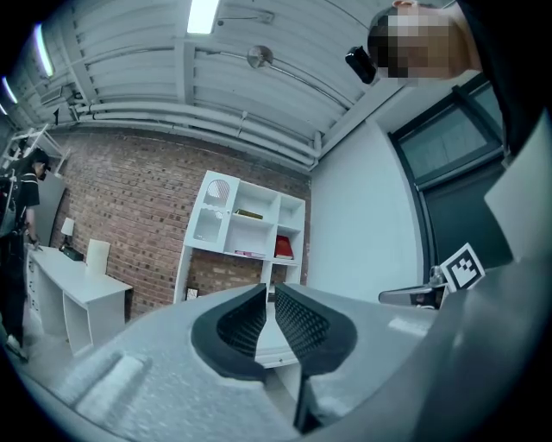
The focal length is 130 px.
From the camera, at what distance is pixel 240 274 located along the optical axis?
4.025 feet

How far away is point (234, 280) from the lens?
1.189m

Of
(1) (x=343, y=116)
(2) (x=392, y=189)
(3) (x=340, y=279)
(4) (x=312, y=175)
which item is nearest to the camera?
(2) (x=392, y=189)

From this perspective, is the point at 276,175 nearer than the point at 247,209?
No

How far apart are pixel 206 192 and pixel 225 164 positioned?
646mm

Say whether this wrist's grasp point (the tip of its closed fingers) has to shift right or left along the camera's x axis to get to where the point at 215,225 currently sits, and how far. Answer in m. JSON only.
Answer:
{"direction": "left", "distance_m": 0.469}

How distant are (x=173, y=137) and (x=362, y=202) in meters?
2.298

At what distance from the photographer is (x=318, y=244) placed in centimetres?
148.7

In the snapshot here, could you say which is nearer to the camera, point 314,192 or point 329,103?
point 329,103

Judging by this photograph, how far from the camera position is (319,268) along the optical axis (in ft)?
4.522

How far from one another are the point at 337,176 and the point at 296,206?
2.048ft

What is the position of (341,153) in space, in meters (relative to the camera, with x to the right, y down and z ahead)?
(0.833, -0.809, 1.402)

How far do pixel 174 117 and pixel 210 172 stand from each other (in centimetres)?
95.0

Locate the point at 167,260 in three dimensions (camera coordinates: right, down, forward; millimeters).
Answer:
(-1000, 390, 999)

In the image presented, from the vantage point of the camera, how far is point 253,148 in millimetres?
1515

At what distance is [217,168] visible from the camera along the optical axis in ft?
4.620

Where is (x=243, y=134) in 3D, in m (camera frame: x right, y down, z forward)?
(-0.344, -0.956, 1.302)

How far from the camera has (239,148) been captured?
157.3 centimetres

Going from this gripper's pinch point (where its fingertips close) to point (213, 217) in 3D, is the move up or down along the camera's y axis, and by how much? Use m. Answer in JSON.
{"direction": "up", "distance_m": 0.068}

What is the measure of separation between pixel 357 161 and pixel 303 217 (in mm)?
833

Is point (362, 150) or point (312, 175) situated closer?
point (362, 150)

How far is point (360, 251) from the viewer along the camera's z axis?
98.4 centimetres

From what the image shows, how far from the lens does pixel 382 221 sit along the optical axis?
2.823ft

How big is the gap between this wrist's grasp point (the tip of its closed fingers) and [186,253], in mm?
1091

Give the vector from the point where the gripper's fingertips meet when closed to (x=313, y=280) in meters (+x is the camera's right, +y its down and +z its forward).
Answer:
(0.451, 0.662, 1.299)

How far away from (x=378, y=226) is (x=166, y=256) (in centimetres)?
187.3

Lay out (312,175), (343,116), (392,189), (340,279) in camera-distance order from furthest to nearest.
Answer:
1. (312,175)
2. (343,116)
3. (340,279)
4. (392,189)
